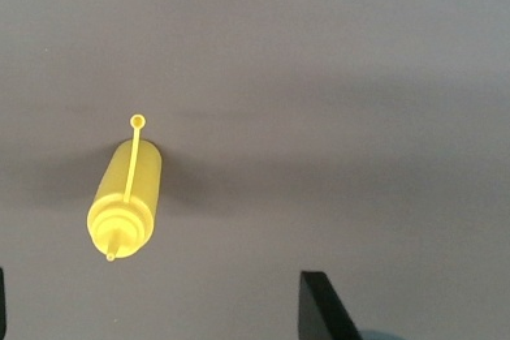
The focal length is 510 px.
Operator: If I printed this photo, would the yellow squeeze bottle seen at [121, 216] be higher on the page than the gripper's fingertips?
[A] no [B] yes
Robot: [B]
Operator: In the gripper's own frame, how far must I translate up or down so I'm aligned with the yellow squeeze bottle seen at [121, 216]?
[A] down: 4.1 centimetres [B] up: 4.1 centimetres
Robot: [A]
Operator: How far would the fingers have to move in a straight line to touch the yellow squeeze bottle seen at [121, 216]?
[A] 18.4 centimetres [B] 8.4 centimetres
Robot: [A]
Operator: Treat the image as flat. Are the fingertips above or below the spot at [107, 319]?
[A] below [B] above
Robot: [B]
